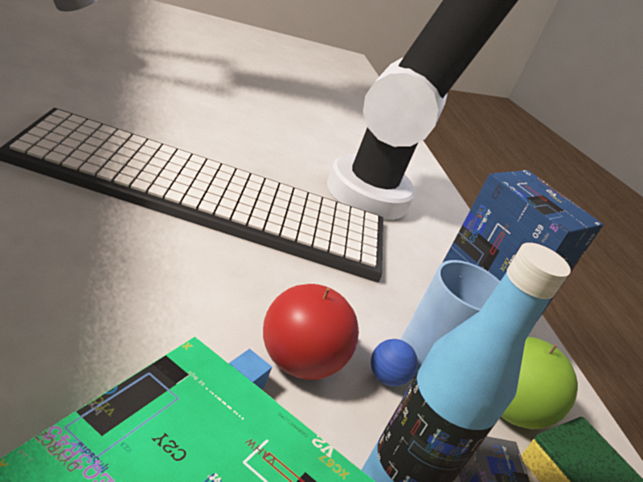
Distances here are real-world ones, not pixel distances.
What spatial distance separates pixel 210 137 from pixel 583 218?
495mm

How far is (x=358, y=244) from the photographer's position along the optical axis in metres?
0.708

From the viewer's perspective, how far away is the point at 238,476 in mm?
366

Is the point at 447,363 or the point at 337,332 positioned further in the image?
the point at 337,332

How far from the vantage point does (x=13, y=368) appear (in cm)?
45.3

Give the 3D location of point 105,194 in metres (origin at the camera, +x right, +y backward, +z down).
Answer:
(-0.234, -0.661, -0.050)

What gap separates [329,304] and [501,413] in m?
0.170

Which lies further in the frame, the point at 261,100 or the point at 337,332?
the point at 261,100

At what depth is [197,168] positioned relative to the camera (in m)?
0.734

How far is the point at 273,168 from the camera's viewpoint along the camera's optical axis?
83.1 cm

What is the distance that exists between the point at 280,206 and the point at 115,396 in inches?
14.77

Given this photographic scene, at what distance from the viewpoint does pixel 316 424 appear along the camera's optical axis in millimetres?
499

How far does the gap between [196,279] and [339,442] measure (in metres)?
0.213

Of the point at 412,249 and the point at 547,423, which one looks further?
the point at 412,249

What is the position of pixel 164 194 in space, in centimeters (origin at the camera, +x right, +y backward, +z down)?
(-17.3, -67.2, -5.2)

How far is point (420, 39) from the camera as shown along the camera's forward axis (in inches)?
28.10

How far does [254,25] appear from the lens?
3.206m
